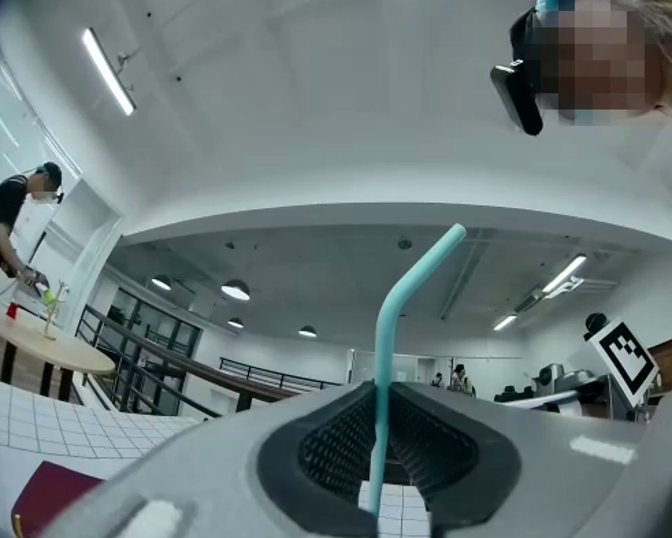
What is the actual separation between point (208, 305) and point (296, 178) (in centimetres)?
529.5

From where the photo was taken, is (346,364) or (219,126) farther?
(346,364)

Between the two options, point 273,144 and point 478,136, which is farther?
point 273,144

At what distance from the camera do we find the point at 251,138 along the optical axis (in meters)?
2.585

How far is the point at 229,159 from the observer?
2464mm

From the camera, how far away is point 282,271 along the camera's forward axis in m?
4.862

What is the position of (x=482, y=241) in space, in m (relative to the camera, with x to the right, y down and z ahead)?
(2.210, -0.459, 2.659)

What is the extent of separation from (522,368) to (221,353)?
30.470 feet

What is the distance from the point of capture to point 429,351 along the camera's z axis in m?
5.044

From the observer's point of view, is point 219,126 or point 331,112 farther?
point 219,126

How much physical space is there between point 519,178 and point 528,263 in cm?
286.6

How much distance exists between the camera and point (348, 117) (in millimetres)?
2066

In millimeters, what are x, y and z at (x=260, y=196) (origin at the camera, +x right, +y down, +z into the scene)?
(-636, -602, 1695)

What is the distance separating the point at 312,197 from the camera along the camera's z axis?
1475 millimetres

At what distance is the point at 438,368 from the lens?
482.3 centimetres

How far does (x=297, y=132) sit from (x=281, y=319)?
17.420ft

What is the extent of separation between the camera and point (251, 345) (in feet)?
20.262

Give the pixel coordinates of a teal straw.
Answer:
[382,347]
